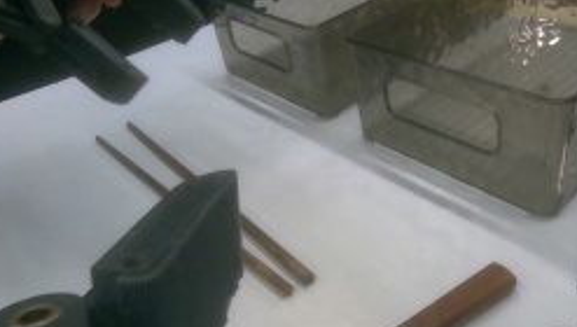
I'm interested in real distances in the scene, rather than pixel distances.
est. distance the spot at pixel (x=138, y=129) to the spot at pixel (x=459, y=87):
270 mm
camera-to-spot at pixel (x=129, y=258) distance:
74 mm
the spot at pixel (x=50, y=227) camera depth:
356 mm
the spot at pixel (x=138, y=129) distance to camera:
432 mm
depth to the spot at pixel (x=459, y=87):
261 mm
